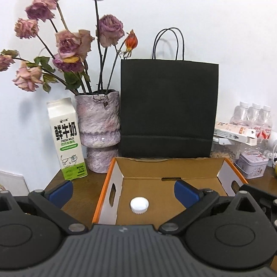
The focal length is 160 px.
Q: what is distance between the open cardboard box @ 169,169 and the white bottle cap @ 139,204
(Unit: cm)
A: 14.7
Q: how wide would u say the white bottle cap @ 139,204 is
(Unit: cm)
A: 4.3
Q: Which is farther out, the white bottle cap @ 139,204 or the open cardboard box @ 169,169?
A: open cardboard box
Q: How far off is the black paper bag @ 168,106 from whoever took this picture, in cm?
A: 38.5
